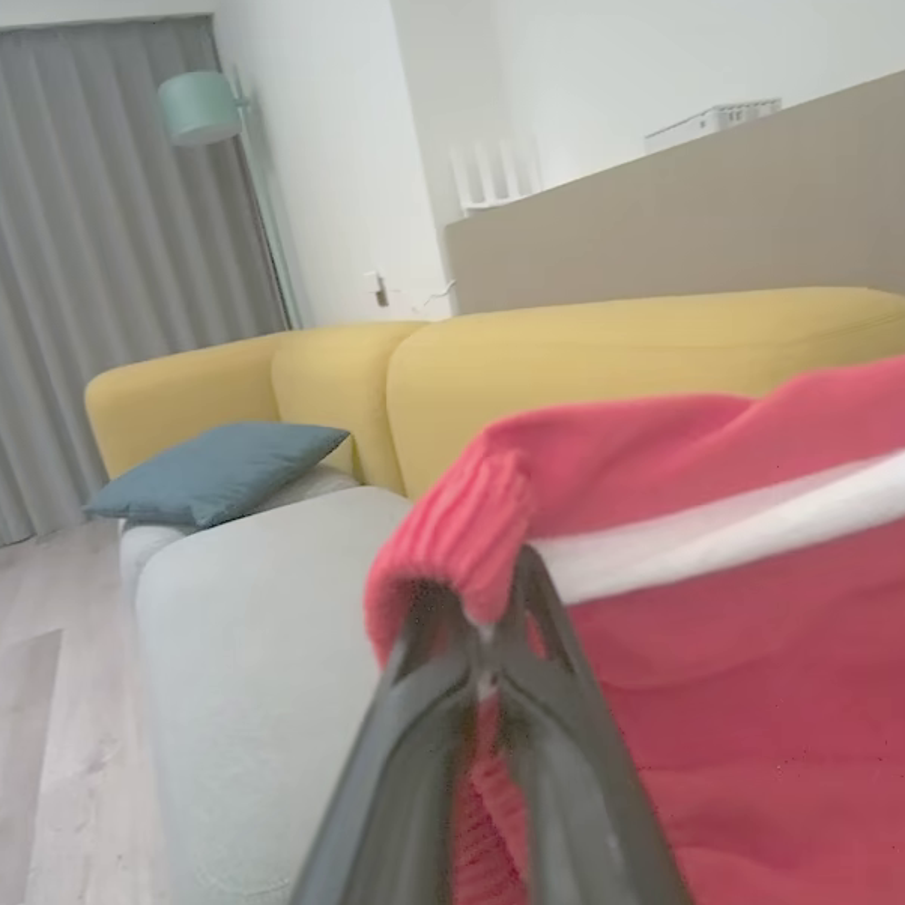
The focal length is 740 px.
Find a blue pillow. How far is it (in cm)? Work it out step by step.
Position in the image: (199, 486)
Opposite edges: (128, 518), (324, 427)
Apparent size = √((324 − 128)² + (518 − 427)²) = 216 px
True size ≈ 49.7 cm
Distance from the camera = focal length × true size / apparent size = 740 × 49.7 / 216 = 170.3 cm
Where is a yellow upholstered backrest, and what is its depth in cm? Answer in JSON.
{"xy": [492, 366], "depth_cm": 119.2}
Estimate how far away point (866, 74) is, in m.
1.07
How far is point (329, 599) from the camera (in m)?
1.03
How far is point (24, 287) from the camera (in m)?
3.09
